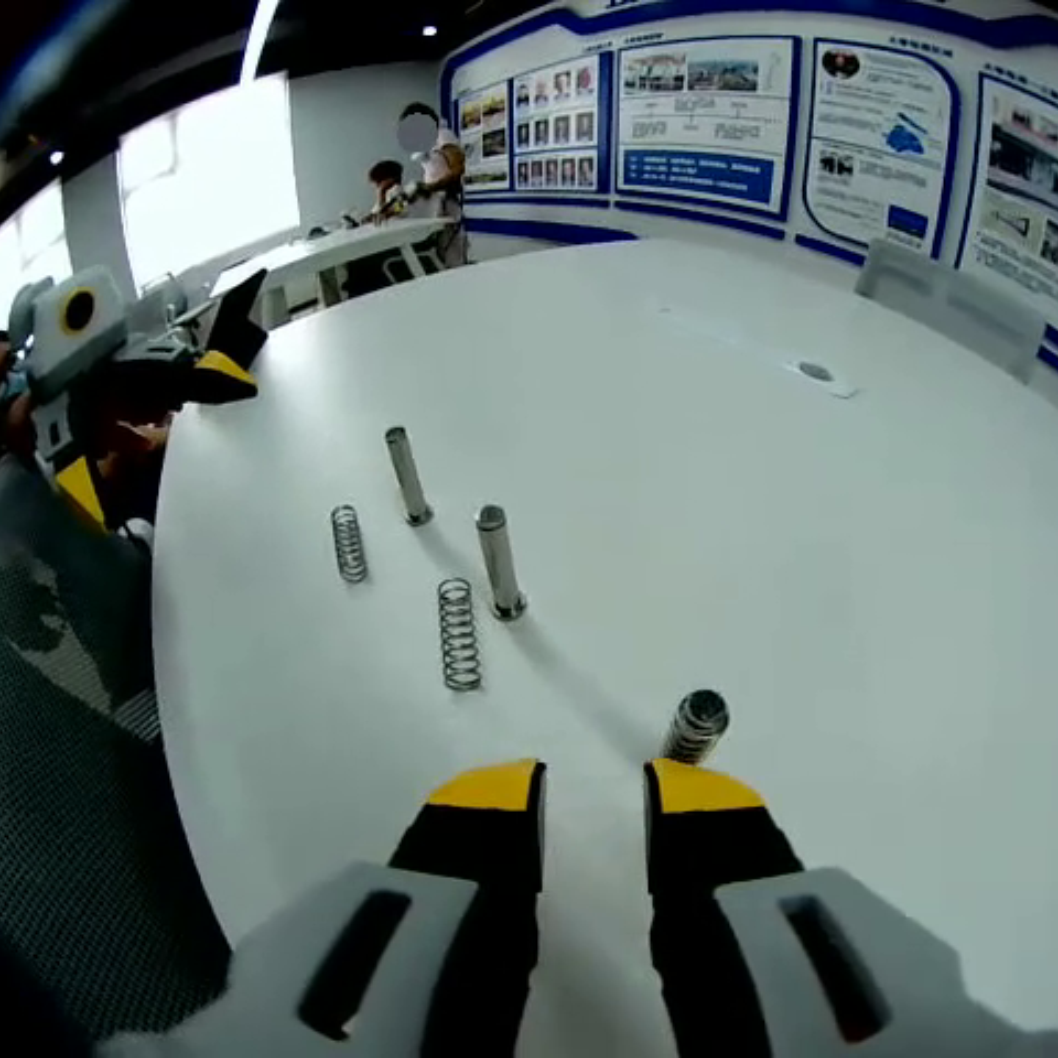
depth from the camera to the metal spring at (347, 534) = 9.5 in
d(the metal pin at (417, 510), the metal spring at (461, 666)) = 4.0 in
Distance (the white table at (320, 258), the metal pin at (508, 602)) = 84.4 in
